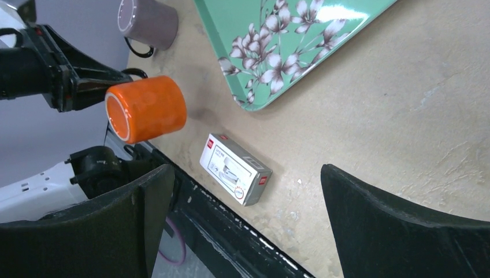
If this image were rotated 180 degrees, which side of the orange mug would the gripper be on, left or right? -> Left.
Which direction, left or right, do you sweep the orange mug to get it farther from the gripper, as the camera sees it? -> Left.
